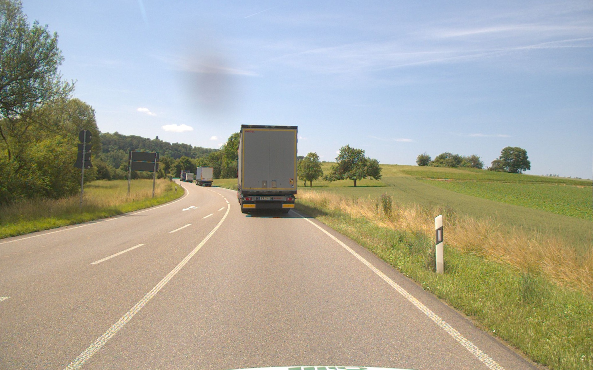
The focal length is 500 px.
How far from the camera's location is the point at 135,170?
41.8 meters

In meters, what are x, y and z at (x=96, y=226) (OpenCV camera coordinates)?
(-7.12, 1.48, 17.34)

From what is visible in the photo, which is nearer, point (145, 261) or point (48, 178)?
point (145, 261)

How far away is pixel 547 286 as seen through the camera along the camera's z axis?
6418 millimetres

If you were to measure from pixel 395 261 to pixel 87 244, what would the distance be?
761cm

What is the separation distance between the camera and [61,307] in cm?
611

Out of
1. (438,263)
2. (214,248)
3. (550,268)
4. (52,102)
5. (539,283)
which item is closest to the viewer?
(539,283)

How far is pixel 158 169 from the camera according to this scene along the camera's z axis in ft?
138

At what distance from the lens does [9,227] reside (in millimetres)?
14643

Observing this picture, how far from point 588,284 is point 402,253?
3.71 m

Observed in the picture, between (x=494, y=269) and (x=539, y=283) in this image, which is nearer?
(x=539, y=283)

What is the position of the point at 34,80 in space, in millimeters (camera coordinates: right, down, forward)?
(-12949, -4731, 24205)

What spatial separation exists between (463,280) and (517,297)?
95 cm

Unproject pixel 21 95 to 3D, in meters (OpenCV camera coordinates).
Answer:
(-13.34, -3.93, 23.80)

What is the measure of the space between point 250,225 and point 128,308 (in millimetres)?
11736

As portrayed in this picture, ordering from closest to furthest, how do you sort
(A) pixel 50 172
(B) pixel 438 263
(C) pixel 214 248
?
(B) pixel 438 263
(C) pixel 214 248
(A) pixel 50 172

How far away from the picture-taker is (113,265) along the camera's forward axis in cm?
926

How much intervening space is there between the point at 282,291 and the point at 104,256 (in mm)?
4990

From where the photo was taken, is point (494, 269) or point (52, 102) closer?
point (494, 269)

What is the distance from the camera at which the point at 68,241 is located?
42.8 ft

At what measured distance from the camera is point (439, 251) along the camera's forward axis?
871cm

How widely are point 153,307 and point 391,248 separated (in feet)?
20.6

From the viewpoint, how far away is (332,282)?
7.74 m
